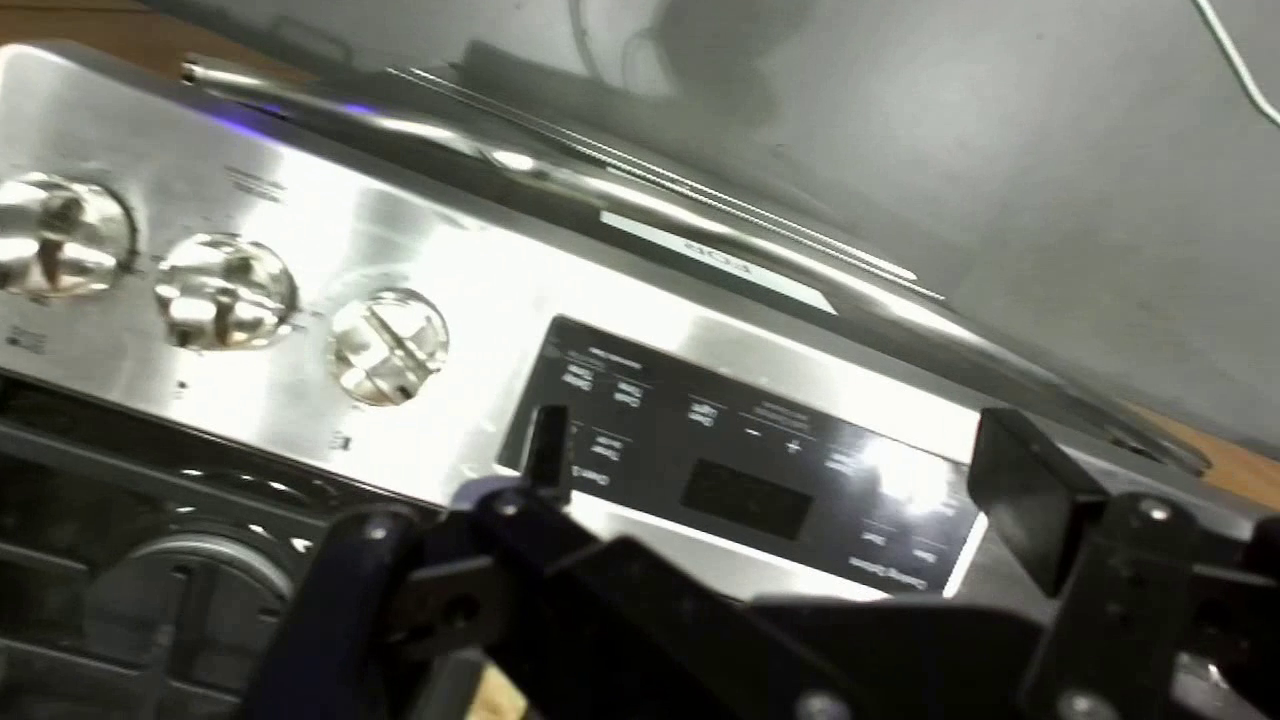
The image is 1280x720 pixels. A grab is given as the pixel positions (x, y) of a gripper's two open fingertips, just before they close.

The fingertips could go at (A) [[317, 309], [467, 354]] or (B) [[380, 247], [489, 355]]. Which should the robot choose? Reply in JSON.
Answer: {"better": "A", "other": "slips"}

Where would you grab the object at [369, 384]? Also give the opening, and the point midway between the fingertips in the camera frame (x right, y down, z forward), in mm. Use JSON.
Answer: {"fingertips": [[328, 289], [445, 397]], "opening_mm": 69, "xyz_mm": [-112, -7, 326]}

